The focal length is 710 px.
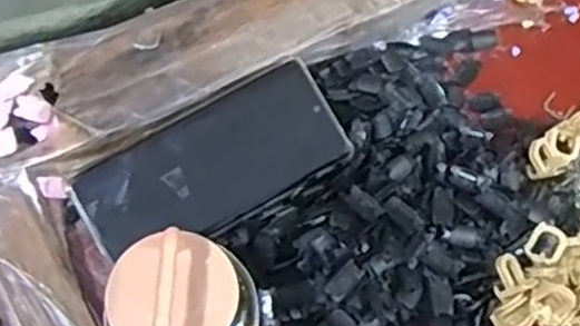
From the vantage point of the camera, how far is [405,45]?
49.4cm

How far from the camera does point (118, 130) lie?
44.7 centimetres

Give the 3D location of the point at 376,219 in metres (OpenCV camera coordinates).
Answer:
(0.052, 0.034, 0.419)

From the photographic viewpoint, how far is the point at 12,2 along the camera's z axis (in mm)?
555

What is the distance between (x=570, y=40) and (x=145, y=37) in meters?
0.303

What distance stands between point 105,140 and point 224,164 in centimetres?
7.6

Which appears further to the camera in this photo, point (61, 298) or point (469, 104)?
point (469, 104)

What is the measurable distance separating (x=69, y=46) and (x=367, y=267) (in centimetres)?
24.1

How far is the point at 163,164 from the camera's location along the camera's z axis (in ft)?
1.433

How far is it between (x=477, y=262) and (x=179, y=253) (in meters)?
0.188

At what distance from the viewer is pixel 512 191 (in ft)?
1.438

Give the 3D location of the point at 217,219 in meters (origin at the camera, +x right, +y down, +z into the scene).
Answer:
(-0.045, 0.035, 0.438)

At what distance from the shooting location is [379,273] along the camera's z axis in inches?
16.36

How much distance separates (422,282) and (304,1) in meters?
0.201

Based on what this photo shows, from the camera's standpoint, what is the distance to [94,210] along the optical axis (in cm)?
43.2

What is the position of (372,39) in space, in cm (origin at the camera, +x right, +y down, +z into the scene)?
(5.7, -8.5, 48.6)

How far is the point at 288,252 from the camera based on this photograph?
423mm

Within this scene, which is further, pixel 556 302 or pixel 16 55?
pixel 16 55

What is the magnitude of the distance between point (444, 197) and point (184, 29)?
0.200m

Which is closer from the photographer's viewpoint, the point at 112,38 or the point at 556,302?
the point at 556,302

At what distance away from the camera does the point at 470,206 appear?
43.0 centimetres
